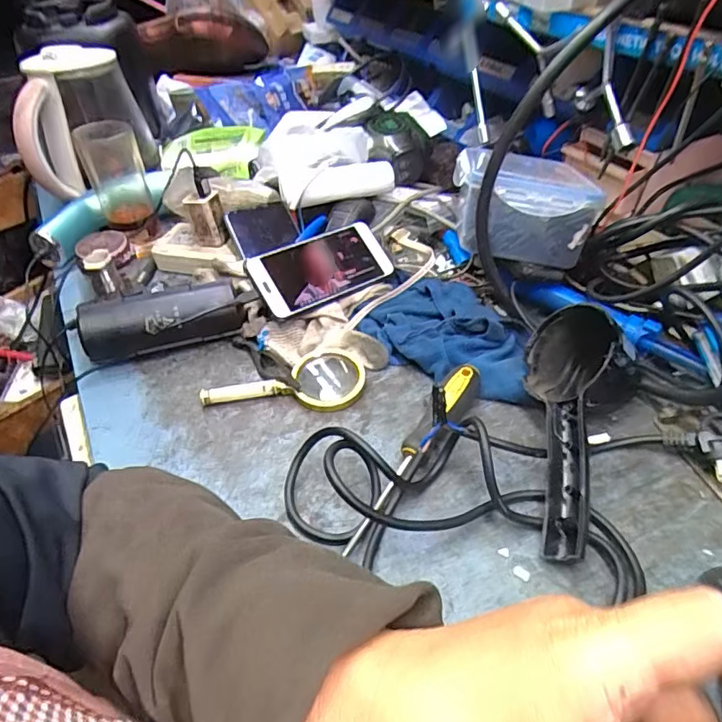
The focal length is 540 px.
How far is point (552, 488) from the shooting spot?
403mm

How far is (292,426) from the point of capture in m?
0.483

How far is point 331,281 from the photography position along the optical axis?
57.7 centimetres

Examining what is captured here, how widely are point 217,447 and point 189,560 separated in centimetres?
22.7

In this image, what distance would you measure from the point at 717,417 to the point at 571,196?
0.226m

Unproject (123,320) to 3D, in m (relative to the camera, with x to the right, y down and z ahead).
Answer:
(-0.230, -0.040, 0.527)

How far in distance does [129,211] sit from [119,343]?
0.803ft

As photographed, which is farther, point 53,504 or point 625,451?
point 625,451

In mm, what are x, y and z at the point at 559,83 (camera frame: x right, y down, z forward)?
(232, -324, 621)

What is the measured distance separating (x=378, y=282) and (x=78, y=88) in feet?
1.626

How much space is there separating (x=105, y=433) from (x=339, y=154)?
0.428 m

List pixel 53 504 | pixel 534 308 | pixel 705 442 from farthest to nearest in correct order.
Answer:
pixel 534 308 > pixel 705 442 > pixel 53 504

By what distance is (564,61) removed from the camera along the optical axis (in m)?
0.414

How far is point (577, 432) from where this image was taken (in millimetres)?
408

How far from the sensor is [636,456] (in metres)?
0.438

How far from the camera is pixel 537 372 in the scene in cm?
48.5

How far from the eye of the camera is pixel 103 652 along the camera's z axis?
26.3 centimetres

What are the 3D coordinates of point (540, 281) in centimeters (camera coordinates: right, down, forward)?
(18.1, -8.0, 53.7)

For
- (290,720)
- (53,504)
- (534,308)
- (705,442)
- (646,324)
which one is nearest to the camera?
(290,720)

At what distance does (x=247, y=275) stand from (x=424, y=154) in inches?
13.86

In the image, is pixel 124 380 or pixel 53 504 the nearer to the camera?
pixel 53 504

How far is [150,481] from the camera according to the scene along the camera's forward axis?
315mm

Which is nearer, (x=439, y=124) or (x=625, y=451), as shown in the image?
(x=625, y=451)
